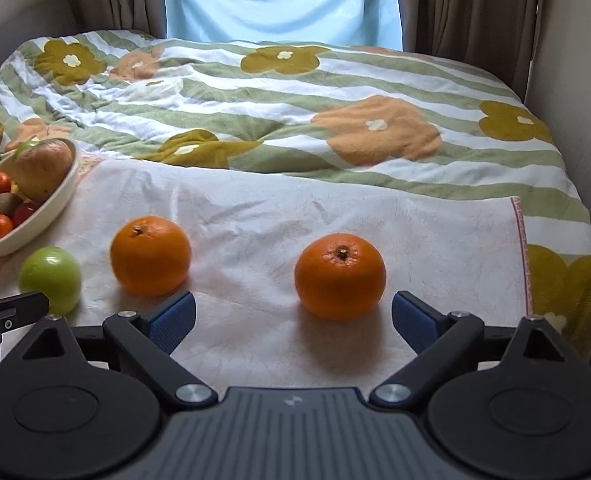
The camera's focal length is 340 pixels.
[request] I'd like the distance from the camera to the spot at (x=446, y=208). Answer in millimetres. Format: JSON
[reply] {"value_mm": 275}
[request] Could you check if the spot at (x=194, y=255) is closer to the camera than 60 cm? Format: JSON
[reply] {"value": true}
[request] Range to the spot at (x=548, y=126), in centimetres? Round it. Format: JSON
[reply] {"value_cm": 84}
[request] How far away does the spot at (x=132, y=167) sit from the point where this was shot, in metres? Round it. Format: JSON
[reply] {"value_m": 0.34}
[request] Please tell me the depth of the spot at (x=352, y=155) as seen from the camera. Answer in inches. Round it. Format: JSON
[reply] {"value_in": 25}
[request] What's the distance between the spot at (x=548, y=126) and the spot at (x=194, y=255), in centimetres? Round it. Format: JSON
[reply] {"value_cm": 115}
